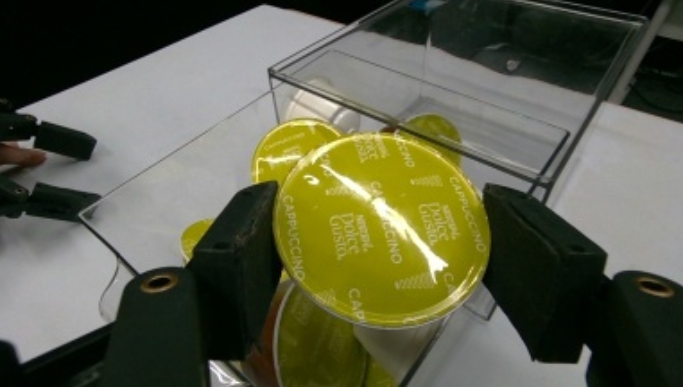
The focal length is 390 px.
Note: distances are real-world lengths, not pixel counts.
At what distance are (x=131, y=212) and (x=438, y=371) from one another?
0.565ft

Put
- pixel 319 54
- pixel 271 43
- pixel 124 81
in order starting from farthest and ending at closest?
pixel 271 43 > pixel 124 81 > pixel 319 54

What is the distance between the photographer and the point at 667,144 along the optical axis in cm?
32.9

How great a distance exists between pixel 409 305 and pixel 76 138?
0.345 m

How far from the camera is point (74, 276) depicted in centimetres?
25.7

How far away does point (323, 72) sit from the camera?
227 millimetres

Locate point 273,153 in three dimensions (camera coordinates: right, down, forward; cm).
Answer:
(-3.4, -2.0, 19.7)

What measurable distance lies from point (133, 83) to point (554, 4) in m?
0.413

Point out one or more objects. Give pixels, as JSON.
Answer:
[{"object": "coffee capsule", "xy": [382, 230]}]

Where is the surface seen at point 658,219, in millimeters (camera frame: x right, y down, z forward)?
(226, 19, 271)

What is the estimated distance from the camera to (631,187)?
29.4 centimetres

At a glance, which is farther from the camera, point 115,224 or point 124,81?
point 124,81

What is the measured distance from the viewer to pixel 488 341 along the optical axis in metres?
0.214

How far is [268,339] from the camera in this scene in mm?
124

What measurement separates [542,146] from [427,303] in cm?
12.4

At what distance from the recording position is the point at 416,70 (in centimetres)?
35.4

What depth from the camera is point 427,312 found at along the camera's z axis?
3.04 inches

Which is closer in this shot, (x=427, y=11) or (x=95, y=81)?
(x=427, y=11)
